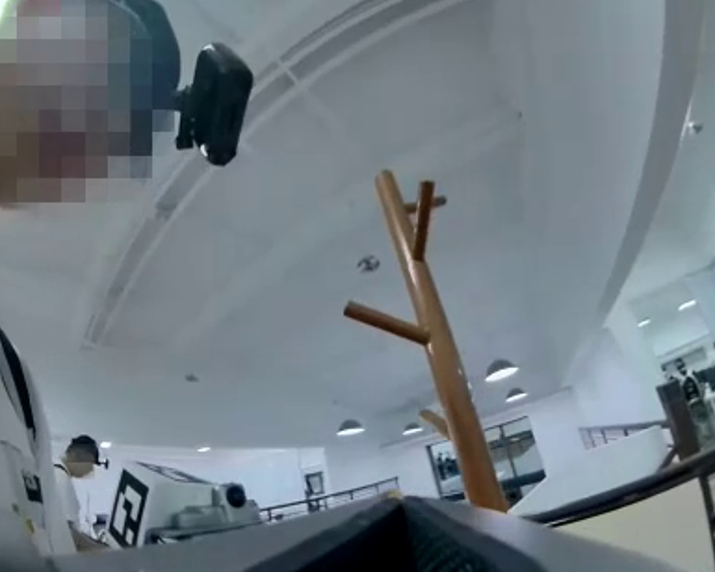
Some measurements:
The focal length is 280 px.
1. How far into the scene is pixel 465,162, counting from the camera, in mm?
2515 millimetres
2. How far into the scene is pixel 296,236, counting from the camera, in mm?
3002 millimetres
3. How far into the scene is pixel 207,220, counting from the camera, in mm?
2650 millimetres
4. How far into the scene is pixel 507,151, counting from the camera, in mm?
2418 millimetres
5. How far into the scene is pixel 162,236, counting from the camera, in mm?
2614 millimetres
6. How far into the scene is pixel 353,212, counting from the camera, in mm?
2872 millimetres
